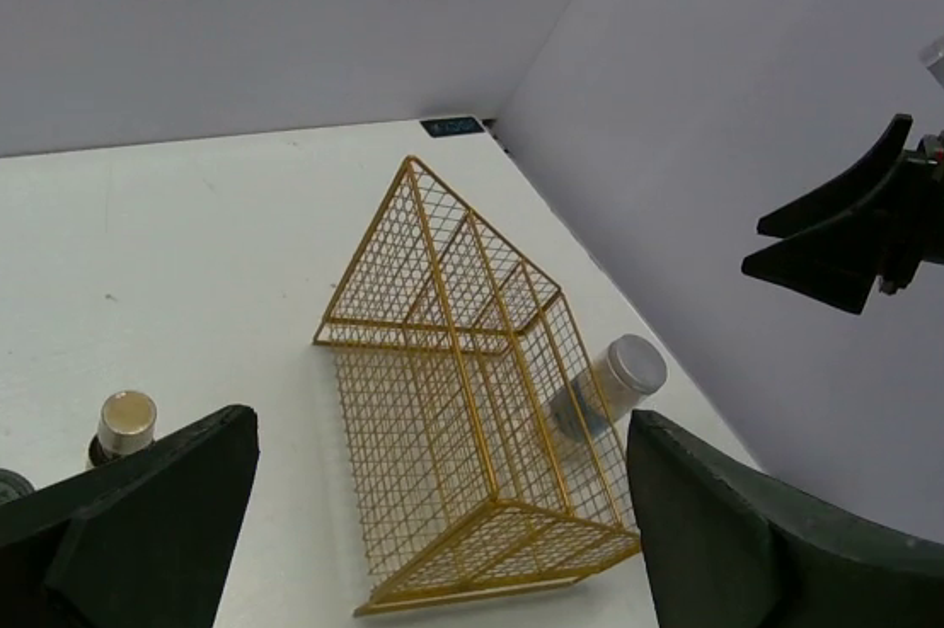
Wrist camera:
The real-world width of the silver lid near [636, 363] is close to 5.7cm.
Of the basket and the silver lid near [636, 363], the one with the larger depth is the silver lid.
